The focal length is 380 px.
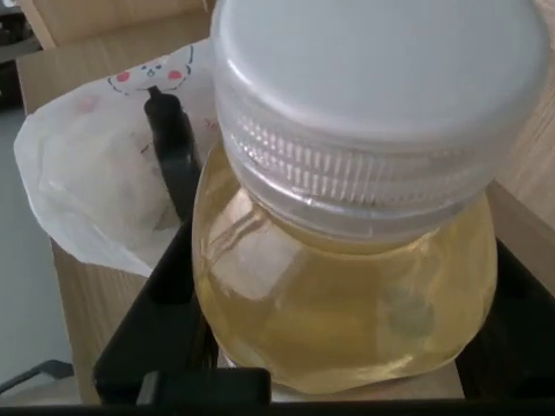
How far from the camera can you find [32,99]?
21.79 inches

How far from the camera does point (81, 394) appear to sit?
0.30 meters

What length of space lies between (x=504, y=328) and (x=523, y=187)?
388mm

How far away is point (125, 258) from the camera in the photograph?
1.048ft

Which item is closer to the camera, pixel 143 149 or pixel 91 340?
pixel 91 340

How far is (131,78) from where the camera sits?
332 millimetres

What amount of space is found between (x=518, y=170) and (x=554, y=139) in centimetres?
5.5

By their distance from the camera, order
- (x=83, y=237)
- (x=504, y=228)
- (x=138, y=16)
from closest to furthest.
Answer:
(x=83, y=237) → (x=504, y=228) → (x=138, y=16)

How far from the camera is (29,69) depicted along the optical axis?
2.012 feet

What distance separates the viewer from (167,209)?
1.367 feet

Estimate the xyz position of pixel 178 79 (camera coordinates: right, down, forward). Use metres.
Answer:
(-0.088, -0.115, 0.340)

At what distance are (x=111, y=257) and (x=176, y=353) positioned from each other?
0.28 metres

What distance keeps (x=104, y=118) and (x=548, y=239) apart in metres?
0.46

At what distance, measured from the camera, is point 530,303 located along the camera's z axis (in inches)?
2.99

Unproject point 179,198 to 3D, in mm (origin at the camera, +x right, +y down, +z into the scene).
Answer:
(-96, -10, 377)

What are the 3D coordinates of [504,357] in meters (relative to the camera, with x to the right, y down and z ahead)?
(0.043, 0.029, 0.071)

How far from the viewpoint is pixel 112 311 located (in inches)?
13.69

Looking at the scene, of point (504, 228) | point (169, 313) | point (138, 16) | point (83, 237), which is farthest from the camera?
point (138, 16)

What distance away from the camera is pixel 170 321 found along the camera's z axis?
0.250 feet

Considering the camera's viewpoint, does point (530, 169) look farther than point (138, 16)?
No

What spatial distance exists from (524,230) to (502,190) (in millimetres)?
51

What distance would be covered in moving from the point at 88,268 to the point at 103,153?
0.11 meters

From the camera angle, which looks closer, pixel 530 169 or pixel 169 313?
pixel 169 313
